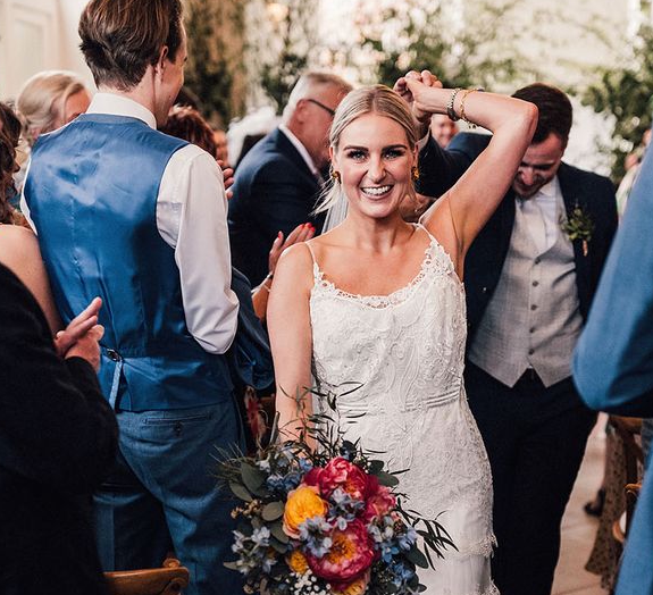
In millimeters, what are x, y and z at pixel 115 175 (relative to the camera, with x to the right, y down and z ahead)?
(-492, -285, 2539)

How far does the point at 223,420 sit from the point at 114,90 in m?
0.86

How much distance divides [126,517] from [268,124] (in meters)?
4.37

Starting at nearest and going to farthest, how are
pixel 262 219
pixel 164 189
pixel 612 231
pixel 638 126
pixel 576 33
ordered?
pixel 164 189, pixel 612 231, pixel 262 219, pixel 638 126, pixel 576 33

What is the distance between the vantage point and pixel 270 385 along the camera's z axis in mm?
2905

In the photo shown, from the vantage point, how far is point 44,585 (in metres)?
1.65

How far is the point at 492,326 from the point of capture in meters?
3.38

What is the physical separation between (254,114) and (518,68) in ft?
9.44

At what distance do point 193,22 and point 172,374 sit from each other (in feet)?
19.7

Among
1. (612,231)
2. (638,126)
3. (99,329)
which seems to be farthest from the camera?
(638,126)

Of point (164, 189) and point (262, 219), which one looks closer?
point (164, 189)

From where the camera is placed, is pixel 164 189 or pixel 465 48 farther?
pixel 465 48

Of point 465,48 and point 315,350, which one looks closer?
point 315,350

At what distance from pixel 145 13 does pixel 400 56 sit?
564cm

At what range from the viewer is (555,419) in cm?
334

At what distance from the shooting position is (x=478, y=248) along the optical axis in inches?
133

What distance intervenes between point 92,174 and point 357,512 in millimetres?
1093

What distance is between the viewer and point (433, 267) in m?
2.66

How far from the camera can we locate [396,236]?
274 centimetres

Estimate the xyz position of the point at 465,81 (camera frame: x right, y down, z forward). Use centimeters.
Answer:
(106, -166, 825)

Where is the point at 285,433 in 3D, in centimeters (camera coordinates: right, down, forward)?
(-9, 30, 240)

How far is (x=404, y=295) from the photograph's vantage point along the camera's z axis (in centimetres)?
263

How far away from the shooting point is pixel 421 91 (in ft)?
9.60
